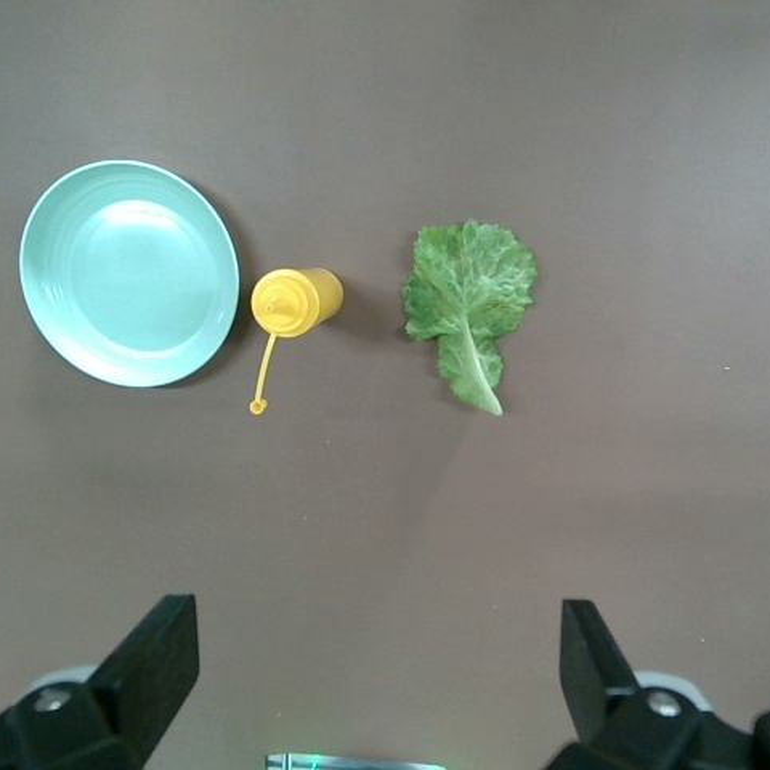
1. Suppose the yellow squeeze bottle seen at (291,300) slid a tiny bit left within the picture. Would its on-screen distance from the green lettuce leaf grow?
Yes
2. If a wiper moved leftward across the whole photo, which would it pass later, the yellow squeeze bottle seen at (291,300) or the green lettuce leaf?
The yellow squeeze bottle
